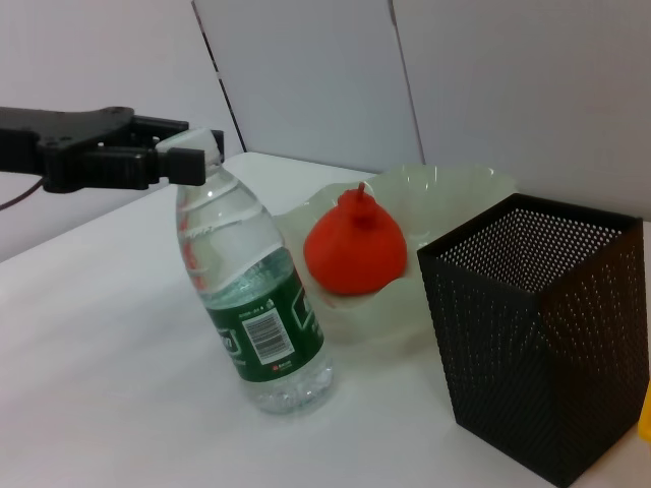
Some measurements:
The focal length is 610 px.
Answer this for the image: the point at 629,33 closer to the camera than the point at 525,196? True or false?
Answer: False
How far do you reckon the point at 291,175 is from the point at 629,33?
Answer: 46.8 centimeters
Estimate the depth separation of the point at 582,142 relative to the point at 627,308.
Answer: 21.7 centimeters
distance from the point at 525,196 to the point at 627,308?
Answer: 7.6 centimeters
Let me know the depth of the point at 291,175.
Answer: 81.4 centimeters
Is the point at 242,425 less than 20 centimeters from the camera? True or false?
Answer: False
